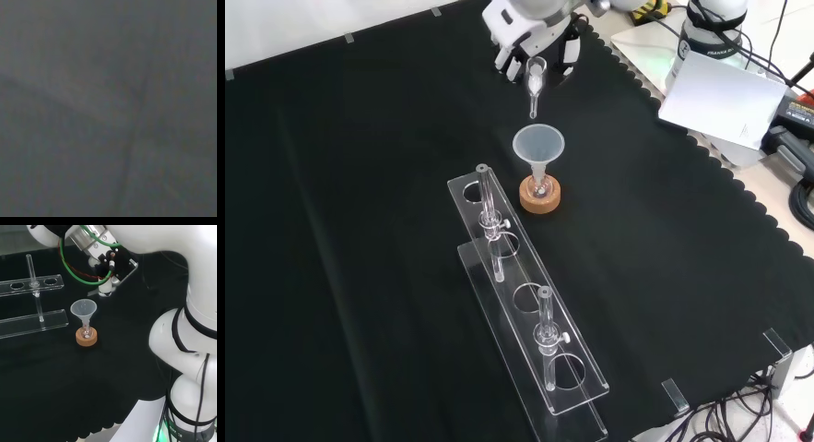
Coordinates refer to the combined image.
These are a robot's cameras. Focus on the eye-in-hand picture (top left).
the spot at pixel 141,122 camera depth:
0.403 metres
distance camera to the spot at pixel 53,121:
0.360 metres
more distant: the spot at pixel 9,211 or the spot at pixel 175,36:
the spot at pixel 175,36
